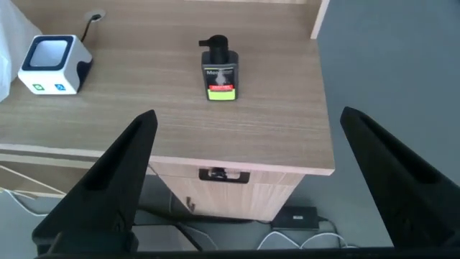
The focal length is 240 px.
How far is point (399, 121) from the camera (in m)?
1.342
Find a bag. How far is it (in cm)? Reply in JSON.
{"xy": [18, 29], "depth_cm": 52.3}
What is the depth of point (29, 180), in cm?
105.3
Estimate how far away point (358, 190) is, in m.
1.131
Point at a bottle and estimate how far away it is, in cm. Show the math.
Position in the image: (219, 58)
Edge pixels: (202, 70), (237, 66)
Size in pixels = sqrt((237 - 202)**2 + (70 - 66)**2) = 35 px
Physical size ~ 6.1 cm
Depth = focal length * physical size / size in pixels = 240 * 6.1 / 35 = 41.8 cm
